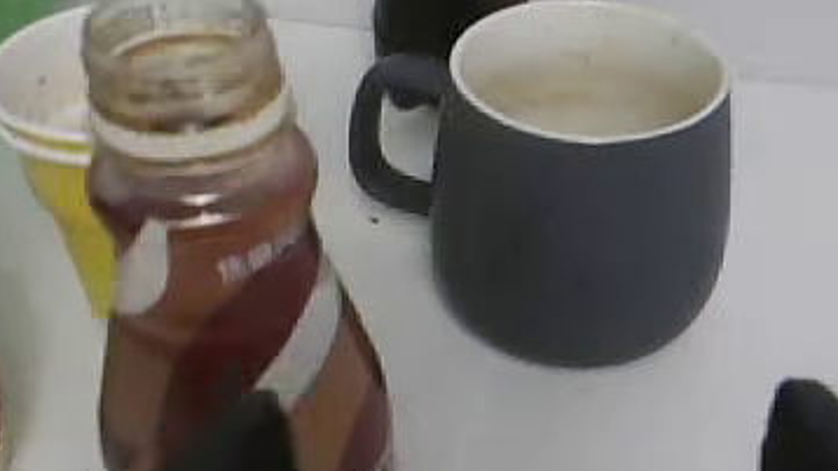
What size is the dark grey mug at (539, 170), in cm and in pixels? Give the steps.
True size ≈ 10.5 cm
Edge pixels: (539, 3), (539, 362)
Size in the image = 362 - 3 = 359 px
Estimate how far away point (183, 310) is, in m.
0.188
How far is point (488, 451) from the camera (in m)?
0.311
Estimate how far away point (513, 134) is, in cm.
29.0
